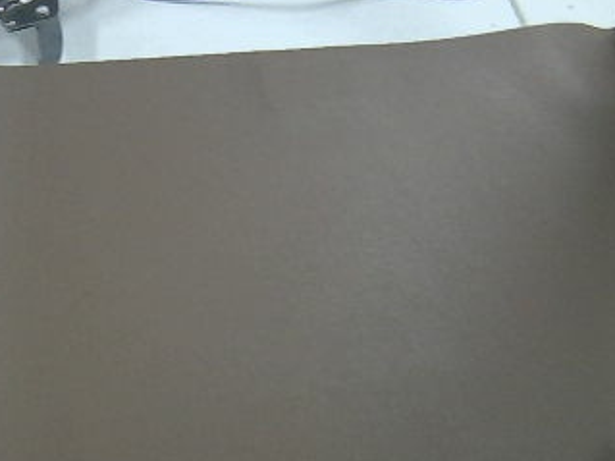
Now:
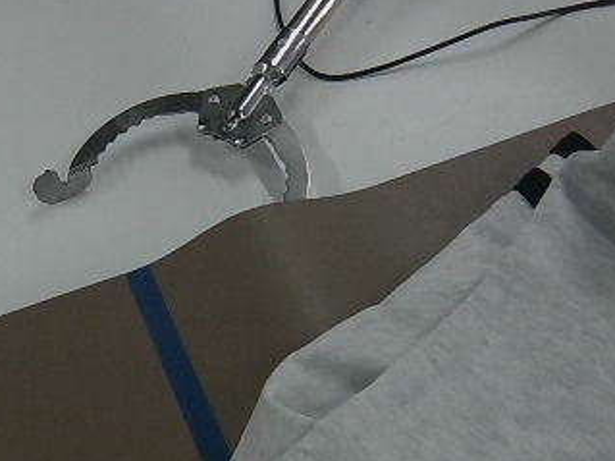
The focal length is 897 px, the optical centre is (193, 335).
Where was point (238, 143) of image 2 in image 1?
[9, 26]
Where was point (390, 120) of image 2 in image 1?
[173, 46]
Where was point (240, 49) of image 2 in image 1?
out of view
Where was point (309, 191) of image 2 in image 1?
hidden
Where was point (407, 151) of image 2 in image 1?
hidden
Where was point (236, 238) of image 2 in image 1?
out of view
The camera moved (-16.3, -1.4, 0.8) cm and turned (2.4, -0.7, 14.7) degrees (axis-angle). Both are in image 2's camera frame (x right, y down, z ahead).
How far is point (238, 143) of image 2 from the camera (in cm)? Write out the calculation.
Match in image 1: (9, 26)
Lens distortion: small
Corrected for the turn = (9, 26) rotated by (-2.4, 0.7, -14.7) degrees = (-44, 122)
Parallax in x = -44 - 238 = -282 px
Pixels from centre = -44 - 193 = -237 px
Depth = (focal length · move right - pixels from centre · move ahead) / parallax = (897 · (-16.3) - (-237) · 0.8) / (-282) = (-14621.1 - (-189.6)) / (-282) = -14431.5 / (-282) = 51.2 cm
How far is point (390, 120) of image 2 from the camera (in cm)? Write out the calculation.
Match in image 1: (173, 46)
Lens distortion: small
Corrected for the turn = (173, 46) rotated by (-2.4, 0.7, -14.7) degrees = (117, 100)
Parallax in x = 117 - 390 = -273 px
Pixels from centre = 117 - 193 = -76 px
Depth = (focal length · move right - pixels from centre · move ahead) / parallax = (897 · (-16.3) - (-76) · 0.8) / (-273) = (-14621.1 - (-60.8)) / (-273) = -14560.3 / (-273) = 53.3 cm
